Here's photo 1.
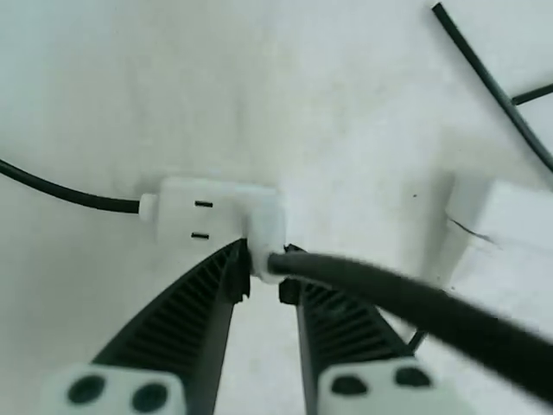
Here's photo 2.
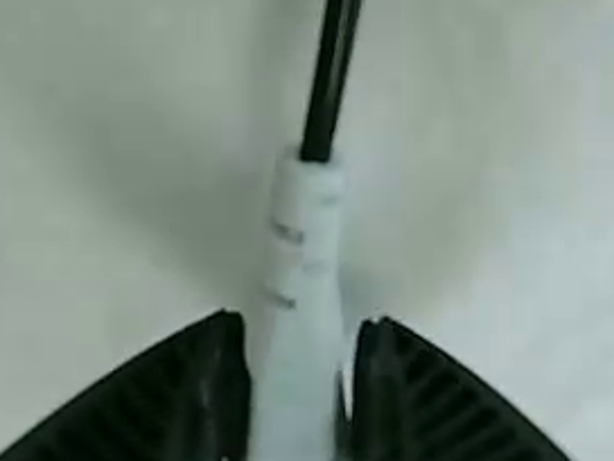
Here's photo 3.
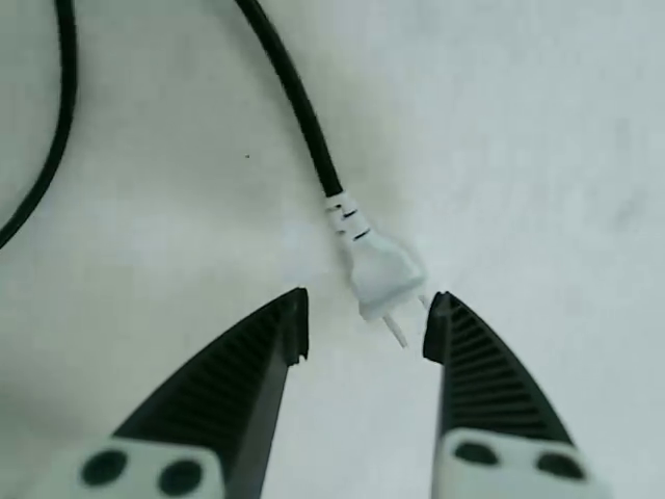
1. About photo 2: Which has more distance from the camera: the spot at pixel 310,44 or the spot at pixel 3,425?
The spot at pixel 3,425 is more distant.
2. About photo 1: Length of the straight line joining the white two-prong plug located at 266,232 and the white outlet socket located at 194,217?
Roughly 1.4 in in a straight line.
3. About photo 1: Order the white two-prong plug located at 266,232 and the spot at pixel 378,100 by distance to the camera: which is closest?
The white two-prong plug located at 266,232 is nearer the lens.
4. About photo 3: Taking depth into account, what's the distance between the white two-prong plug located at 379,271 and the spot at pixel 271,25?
Straight line: 3.0 in.
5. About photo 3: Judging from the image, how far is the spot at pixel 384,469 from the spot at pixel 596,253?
approx 4.4 in
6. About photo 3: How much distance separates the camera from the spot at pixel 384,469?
7.4 in or so.
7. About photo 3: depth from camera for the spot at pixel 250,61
I'd estimate 4.8 in.
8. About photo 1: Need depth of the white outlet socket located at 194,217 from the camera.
I'd say 6.2 in.
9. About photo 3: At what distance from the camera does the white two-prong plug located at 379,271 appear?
Looks like 5.8 in.
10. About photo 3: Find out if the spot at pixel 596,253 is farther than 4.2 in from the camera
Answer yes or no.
yes
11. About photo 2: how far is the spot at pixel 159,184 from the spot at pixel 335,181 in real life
Estimated: 0.9 in.
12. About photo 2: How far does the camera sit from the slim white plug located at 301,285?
The camera is 4.6 in from the slim white plug located at 301,285.
